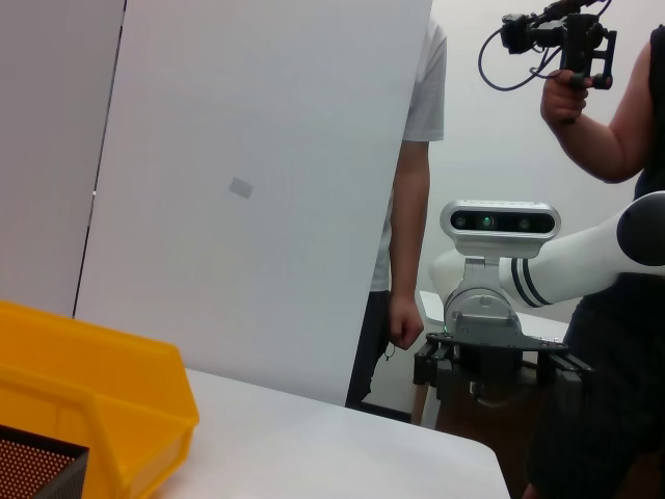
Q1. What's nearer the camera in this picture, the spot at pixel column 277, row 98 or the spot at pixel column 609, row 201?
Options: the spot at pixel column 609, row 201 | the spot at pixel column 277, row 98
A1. the spot at pixel column 277, row 98

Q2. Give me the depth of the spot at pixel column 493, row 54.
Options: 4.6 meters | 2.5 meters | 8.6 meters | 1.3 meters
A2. 2.5 meters

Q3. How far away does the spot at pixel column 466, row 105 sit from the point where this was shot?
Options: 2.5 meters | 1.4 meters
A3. 2.5 meters

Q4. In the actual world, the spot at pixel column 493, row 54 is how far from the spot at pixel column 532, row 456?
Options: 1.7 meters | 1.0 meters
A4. 1.7 meters

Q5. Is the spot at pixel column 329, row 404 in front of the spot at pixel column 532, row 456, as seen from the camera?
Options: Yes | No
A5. Yes

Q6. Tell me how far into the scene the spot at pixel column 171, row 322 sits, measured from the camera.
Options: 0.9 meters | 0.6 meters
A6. 0.9 meters

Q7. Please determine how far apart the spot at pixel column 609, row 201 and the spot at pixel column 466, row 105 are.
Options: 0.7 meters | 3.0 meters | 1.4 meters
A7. 0.7 meters

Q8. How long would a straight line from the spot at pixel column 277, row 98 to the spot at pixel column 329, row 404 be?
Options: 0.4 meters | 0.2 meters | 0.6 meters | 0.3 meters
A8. 0.4 meters

